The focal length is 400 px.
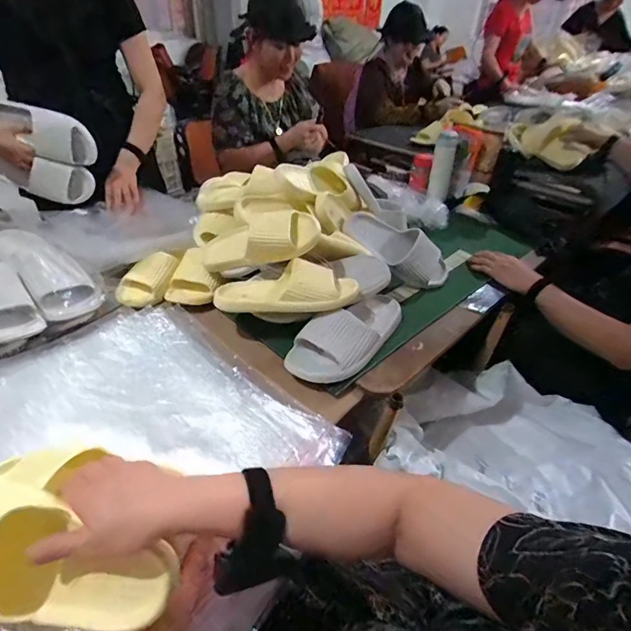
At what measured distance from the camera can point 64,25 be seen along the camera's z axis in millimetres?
1051

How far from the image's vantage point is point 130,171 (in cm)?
114.4

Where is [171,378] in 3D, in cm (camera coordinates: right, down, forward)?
(-21.8, 9.5, 60.3)

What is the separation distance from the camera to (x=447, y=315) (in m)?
0.869

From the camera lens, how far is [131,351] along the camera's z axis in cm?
62.9

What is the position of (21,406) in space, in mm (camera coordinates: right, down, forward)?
(-389, 120, 527)

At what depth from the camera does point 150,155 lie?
1.294 metres

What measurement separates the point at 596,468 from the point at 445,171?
3.185 feet

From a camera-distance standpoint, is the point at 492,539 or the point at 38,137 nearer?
the point at 492,539

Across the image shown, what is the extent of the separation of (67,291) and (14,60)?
846 millimetres

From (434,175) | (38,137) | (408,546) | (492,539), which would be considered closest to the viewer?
(492,539)

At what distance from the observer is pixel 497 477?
0.834 m

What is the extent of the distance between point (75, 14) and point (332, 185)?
835mm

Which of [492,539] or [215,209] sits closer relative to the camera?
[492,539]

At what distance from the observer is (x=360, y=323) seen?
2.334 feet

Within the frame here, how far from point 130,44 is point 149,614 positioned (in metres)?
1.362

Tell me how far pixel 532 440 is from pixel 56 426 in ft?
3.082

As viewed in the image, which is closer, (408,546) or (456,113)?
(408,546)

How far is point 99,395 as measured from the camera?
569 millimetres

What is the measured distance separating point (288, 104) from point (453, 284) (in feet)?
3.905

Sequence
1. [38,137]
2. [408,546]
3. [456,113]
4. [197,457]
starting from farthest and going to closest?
[456,113]
[38,137]
[197,457]
[408,546]

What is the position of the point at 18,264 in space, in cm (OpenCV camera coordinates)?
(-51.1, -8.8, 68.5)

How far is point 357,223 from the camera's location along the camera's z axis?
0.918 meters
